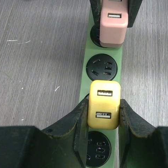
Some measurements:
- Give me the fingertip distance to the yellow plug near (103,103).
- 0.027 m
